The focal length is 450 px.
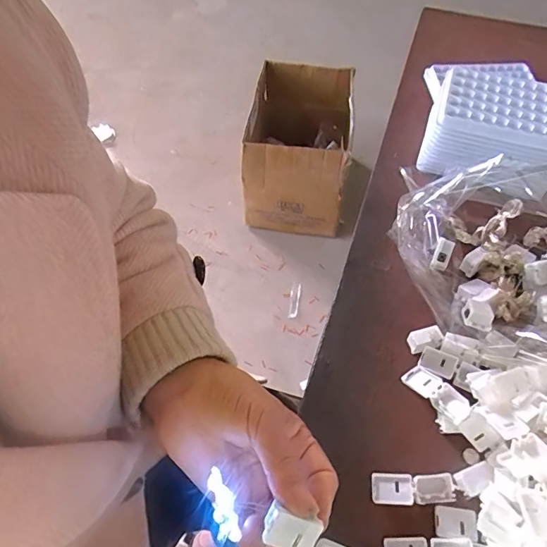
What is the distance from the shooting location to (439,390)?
34.4 cm

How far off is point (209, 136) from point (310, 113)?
1.395ft

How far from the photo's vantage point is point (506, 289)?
1.237 feet

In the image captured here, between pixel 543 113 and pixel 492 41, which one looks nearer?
pixel 543 113

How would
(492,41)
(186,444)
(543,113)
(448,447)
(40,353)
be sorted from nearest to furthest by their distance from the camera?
1. (40,353)
2. (186,444)
3. (448,447)
4. (543,113)
5. (492,41)

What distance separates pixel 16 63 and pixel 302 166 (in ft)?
3.096

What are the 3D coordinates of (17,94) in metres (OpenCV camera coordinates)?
(-0.129, -0.090, 0.229)

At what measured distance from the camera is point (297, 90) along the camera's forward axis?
1.338 m

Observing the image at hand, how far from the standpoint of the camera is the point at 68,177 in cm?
24.8

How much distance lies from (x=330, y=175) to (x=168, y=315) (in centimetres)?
89.4

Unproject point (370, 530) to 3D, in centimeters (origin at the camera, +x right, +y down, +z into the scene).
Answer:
(6.6, 17.5, 30.9)

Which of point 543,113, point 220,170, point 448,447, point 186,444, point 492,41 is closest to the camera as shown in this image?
point 186,444

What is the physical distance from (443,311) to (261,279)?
35.95 inches

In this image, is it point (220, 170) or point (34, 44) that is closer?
point (34, 44)

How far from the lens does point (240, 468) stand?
29.1 centimetres

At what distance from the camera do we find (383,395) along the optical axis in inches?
14.16

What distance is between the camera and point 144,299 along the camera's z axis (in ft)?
1.073

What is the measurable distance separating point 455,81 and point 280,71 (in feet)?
3.189

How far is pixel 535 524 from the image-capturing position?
0.884ft

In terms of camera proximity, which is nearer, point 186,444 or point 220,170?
point 186,444

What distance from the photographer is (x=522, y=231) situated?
1.520ft

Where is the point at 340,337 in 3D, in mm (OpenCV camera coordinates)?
(56, 55, 385)
